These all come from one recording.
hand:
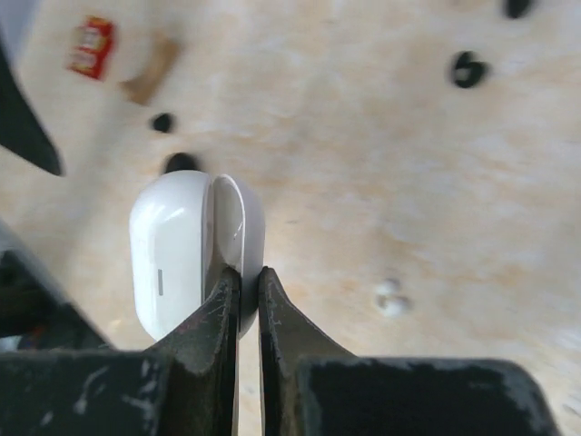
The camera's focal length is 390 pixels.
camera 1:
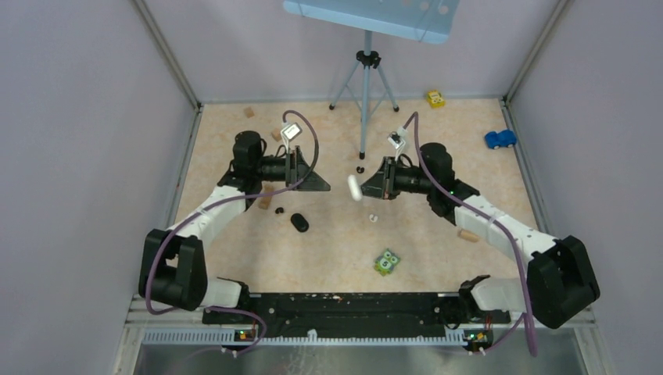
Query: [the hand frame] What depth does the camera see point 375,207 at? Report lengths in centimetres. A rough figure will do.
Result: 32 centimeters
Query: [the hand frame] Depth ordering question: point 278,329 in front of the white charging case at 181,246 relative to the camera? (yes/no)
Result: Yes
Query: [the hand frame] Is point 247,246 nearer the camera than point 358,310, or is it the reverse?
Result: Point 247,246
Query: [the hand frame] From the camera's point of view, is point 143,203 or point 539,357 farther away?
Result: Point 539,357
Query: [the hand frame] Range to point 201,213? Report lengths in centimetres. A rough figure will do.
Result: 13 centimeters
